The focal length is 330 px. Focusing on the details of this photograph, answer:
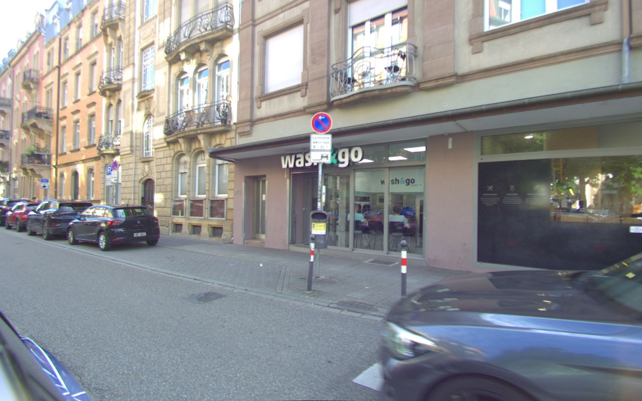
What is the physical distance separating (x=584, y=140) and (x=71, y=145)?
2868 cm

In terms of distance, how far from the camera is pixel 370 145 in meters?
8.74

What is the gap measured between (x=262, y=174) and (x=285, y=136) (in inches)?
104

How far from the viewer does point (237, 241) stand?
39.0 ft

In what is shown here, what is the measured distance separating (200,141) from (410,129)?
29.7ft

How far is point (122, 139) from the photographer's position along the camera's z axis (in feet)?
59.2

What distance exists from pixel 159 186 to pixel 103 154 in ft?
19.1

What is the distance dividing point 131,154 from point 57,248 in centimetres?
740

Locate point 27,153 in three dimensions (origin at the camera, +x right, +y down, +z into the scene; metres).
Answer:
(-26.87, -4.17, 31.05)

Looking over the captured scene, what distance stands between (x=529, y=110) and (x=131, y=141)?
58.5 ft

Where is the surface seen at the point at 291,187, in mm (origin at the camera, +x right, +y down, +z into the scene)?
(-756, -356, 10453)

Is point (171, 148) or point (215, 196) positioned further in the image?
point (171, 148)

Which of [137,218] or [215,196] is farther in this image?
[215,196]

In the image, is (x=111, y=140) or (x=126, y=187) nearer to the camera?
(x=126, y=187)

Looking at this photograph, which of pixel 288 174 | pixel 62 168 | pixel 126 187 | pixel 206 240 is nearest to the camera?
pixel 288 174

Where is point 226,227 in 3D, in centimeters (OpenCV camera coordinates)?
(-333, 100, 1235)

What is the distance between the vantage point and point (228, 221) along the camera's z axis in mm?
12410

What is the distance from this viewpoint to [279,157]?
10.7 m

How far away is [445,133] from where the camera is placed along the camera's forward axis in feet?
24.5

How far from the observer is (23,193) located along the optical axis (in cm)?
3226

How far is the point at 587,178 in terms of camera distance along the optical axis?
36.5 ft

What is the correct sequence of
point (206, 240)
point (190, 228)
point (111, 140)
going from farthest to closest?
1. point (111, 140)
2. point (190, 228)
3. point (206, 240)

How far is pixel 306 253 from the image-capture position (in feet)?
32.0
